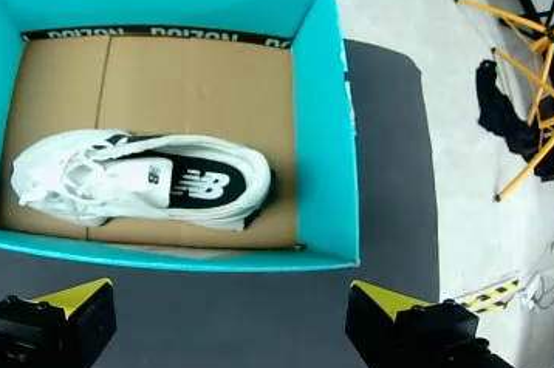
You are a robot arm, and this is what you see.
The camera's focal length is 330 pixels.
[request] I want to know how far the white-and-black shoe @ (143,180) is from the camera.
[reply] About 29.5 cm
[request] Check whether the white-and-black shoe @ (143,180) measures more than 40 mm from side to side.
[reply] Yes
